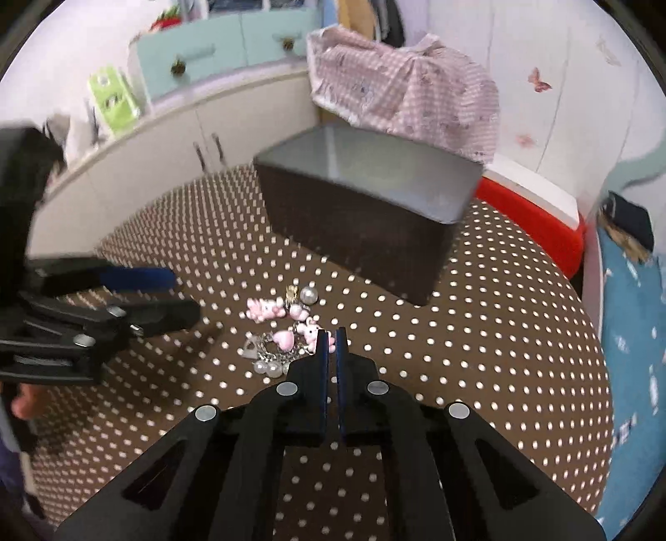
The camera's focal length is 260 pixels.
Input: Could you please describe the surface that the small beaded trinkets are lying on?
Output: They are lying on a brown surface covered with white polka dots.
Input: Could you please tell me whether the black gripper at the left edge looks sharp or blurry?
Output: It looks blurry.
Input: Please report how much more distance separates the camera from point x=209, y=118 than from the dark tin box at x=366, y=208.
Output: 50.2 cm.
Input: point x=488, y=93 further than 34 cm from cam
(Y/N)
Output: Y.
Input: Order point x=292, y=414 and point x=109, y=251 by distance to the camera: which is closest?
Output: Point x=292, y=414.
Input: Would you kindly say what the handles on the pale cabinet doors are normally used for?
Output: They are normally used for pulling the doors open and closed.
